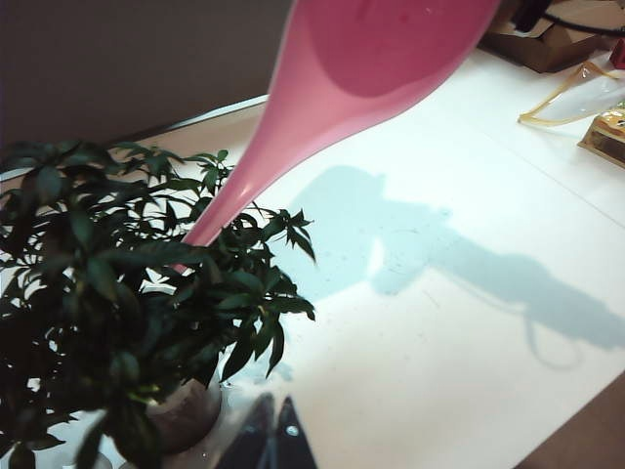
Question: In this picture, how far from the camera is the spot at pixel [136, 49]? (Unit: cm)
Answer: 66.6 cm

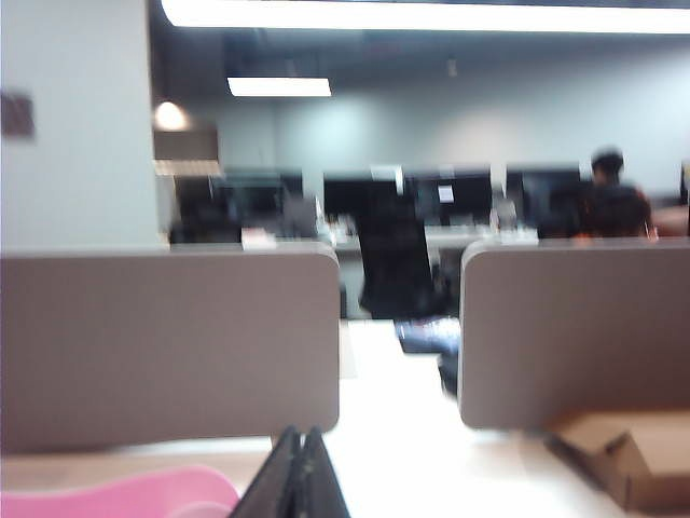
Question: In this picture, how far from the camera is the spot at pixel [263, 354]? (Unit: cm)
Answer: 78.8 cm

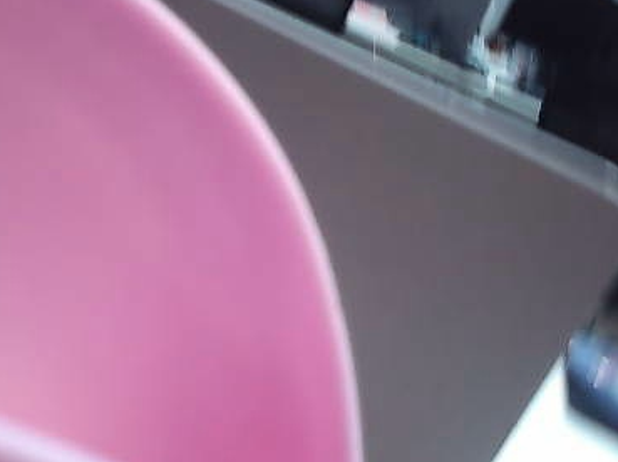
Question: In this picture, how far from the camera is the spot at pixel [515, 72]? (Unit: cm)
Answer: 389.3 cm

